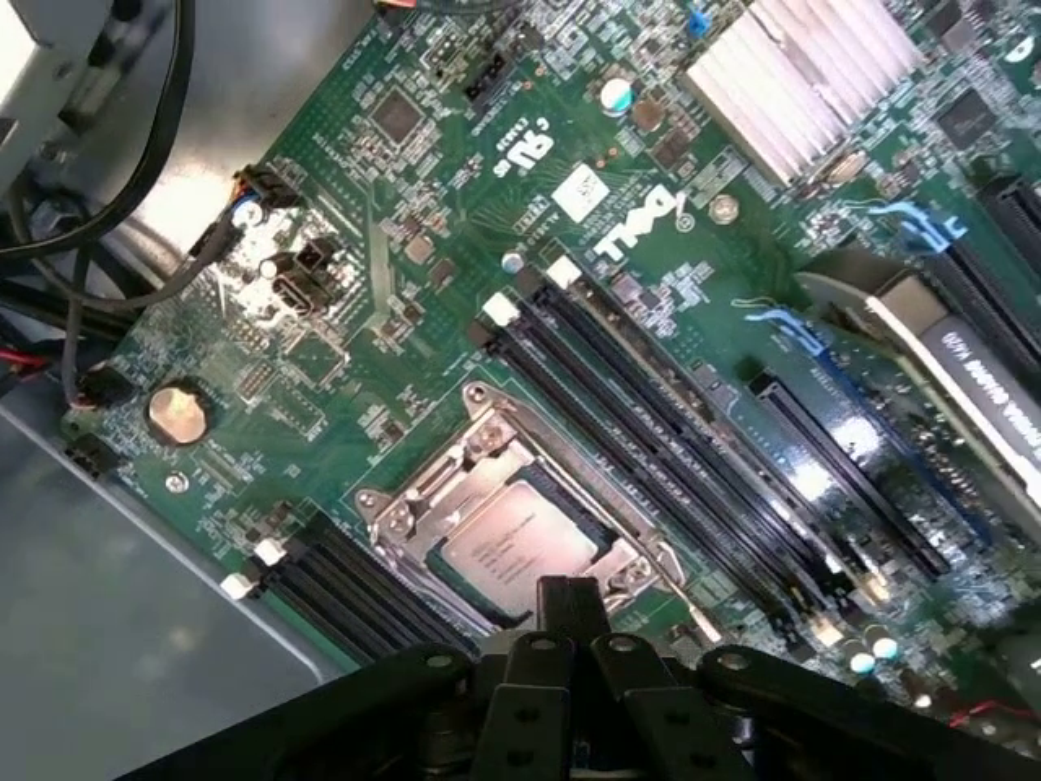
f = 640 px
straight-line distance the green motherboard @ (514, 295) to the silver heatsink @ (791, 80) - 0.092 meters
